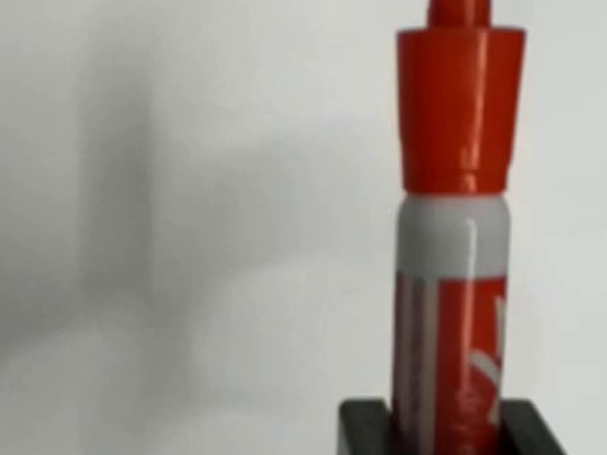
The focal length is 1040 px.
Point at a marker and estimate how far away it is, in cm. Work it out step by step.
Pixel: (454, 235)
Edge pixels: (395, 298), (504, 305)
Size in the image = sqrt((504 - 395)^2 + (305 - 298)^2) = 109 px
True size: about 1.6 cm
Depth = focal length * true size / size in the image = 1040 * 1.6 / 109 = 15.3 cm
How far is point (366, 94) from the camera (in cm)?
26.5
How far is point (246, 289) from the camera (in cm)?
27.2
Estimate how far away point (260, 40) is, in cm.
25.4
